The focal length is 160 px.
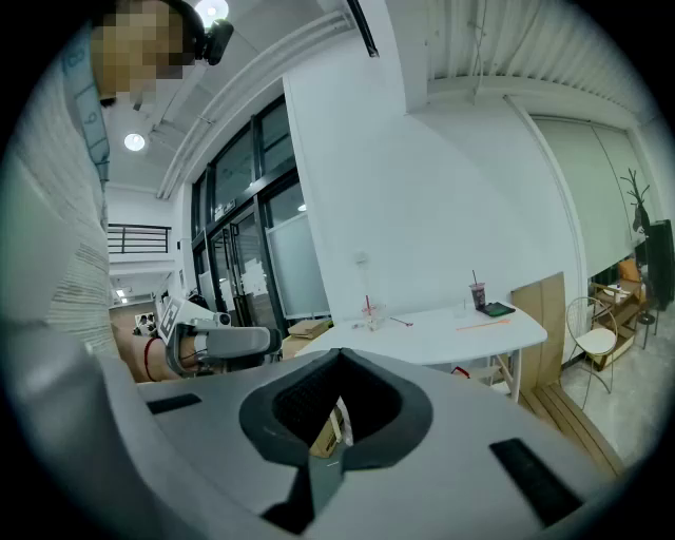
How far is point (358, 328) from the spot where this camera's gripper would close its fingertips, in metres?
1.043

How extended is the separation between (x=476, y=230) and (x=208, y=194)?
4.827 meters

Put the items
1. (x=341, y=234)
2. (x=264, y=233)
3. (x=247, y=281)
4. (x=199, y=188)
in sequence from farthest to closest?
1. (x=199, y=188)
2. (x=247, y=281)
3. (x=264, y=233)
4. (x=341, y=234)

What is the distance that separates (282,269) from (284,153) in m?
1.837

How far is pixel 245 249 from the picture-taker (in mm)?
2406

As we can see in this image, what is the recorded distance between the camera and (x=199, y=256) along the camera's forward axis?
3.231m

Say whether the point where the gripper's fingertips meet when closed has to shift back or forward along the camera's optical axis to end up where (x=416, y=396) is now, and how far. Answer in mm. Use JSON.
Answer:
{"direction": "back", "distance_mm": 54}

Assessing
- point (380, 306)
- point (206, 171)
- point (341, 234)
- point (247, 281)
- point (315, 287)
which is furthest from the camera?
point (206, 171)

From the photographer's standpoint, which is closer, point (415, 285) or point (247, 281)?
point (415, 285)

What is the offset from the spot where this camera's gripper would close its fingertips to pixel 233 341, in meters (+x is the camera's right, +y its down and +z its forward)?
(-0.108, 0.024, 0.040)

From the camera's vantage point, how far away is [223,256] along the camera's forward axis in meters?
2.640

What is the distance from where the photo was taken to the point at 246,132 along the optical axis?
2.527 m

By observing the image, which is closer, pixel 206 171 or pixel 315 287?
pixel 315 287

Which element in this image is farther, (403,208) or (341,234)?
(341,234)

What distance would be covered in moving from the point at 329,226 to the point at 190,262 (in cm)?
405.0

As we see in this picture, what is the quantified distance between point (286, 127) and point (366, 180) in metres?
2.204

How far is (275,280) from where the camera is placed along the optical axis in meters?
2.123

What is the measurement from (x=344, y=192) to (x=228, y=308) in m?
2.888

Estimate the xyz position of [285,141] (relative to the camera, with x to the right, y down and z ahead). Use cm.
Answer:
(-87.8, -209.0, 210.7)

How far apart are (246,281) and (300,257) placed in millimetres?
1167

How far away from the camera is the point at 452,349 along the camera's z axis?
486 millimetres

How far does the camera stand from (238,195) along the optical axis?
231.8 cm

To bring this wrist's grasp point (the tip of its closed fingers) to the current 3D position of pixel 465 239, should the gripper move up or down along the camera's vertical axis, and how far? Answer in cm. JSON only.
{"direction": "up", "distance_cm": 27.5}

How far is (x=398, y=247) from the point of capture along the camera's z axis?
1185 mm

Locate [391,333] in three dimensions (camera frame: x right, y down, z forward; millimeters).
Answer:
(292, 354, 827)

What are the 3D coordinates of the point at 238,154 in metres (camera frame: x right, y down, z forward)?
(-2.114, -2.440, 2.591)

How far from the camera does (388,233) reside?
3.966ft
